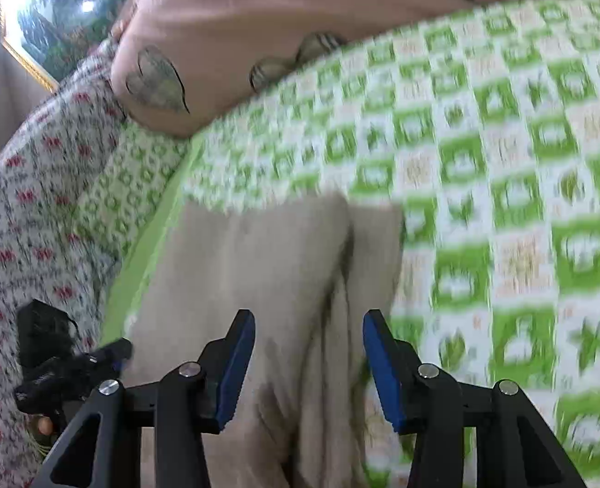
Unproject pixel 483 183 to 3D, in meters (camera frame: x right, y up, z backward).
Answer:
(0.135, 0.045, -0.175)

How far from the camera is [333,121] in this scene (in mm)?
313

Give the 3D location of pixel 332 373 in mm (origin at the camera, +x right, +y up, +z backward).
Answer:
(20, -79, -161)

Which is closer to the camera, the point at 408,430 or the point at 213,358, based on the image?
the point at 408,430

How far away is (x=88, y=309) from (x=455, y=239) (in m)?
0.742

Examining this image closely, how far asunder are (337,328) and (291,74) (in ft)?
1.415

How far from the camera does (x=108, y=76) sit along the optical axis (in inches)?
23.65

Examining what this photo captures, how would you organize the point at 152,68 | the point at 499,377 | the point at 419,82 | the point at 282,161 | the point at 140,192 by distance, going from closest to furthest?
1. the point at 499,377
2. the point at 419,82
3. the point at 282,161
4. the point at 152,68
5. the point at 140,192

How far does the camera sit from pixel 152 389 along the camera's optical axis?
0.072 m

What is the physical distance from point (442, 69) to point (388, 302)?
0.835ft

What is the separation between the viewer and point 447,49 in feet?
0.801

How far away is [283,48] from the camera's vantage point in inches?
15.43

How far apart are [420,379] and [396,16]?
433mm

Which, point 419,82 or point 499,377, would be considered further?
point 419,82

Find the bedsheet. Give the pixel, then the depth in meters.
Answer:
(518, 170), 0.156 meters

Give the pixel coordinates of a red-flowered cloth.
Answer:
(12,225)

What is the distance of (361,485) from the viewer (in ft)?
0.394

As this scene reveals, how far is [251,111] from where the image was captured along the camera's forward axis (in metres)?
0.488

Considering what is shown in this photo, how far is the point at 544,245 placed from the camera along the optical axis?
123 millimetres
